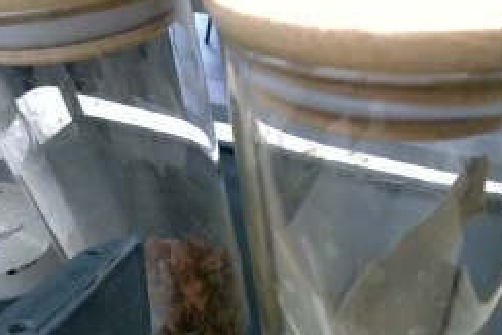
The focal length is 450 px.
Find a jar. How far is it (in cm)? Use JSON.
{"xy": [70, 52], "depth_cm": 10.1}
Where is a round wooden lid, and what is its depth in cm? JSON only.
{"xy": [410, 25], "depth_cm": 5.7}
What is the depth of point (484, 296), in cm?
9.8
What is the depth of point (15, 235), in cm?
21.1
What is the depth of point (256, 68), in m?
0.071
